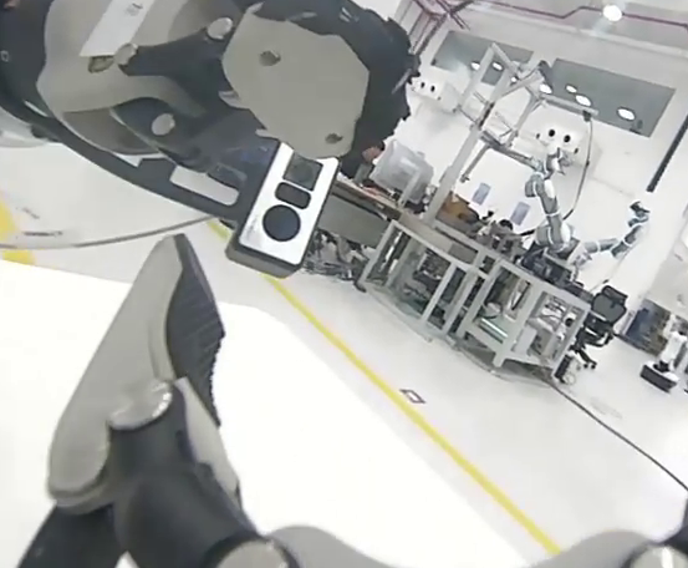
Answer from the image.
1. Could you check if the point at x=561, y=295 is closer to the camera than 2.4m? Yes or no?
No.
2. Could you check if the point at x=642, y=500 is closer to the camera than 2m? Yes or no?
No.
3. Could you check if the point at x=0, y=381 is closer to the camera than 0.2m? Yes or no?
No.
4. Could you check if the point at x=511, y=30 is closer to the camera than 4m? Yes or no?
No.
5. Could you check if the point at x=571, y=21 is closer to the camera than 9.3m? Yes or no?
Yes.
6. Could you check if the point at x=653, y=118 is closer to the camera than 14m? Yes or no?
Yes.
